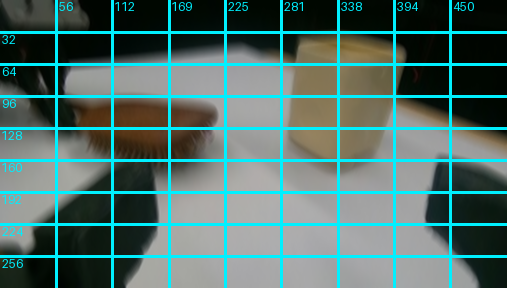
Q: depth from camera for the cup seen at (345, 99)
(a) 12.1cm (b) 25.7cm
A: b
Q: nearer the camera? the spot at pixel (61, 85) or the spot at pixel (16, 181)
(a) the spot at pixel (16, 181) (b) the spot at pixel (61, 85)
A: a
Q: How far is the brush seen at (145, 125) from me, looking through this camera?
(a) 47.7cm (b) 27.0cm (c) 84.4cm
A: b
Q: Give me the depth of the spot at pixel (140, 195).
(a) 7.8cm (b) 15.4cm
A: a
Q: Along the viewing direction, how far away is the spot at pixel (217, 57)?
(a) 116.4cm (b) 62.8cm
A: b
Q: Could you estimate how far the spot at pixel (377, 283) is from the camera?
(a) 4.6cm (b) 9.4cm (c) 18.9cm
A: c
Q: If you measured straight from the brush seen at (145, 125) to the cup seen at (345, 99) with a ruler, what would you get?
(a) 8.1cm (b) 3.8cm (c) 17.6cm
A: c
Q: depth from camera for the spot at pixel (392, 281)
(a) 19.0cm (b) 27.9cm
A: a
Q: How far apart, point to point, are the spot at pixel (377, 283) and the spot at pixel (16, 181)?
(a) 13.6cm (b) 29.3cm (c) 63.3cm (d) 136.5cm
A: b
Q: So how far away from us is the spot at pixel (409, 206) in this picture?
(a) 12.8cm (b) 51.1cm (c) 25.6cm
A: c
